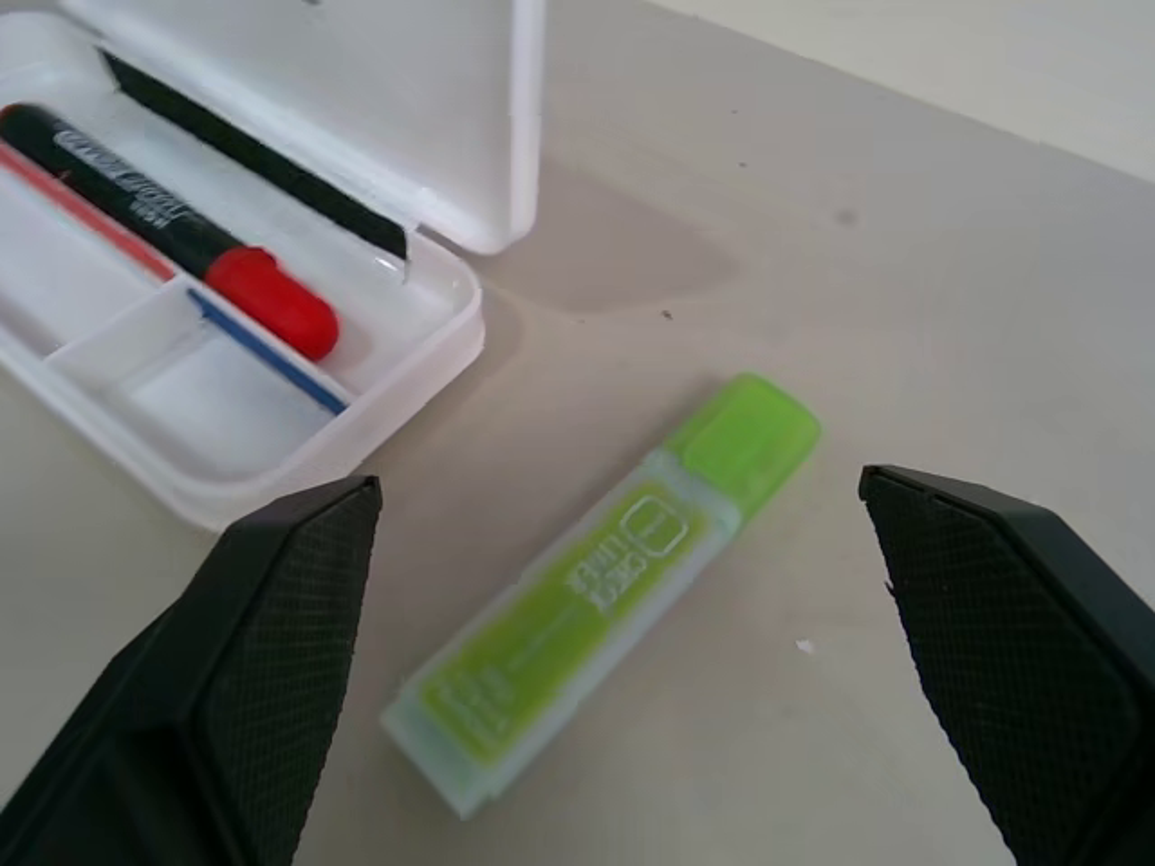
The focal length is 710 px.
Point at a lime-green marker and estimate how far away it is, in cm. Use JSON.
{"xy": [491, 699], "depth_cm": 12.3}
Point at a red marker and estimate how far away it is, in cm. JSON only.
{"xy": [242, 271], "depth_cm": 17.3}
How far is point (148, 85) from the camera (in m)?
0.22
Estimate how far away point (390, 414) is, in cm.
16.5
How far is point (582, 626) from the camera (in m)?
0.13
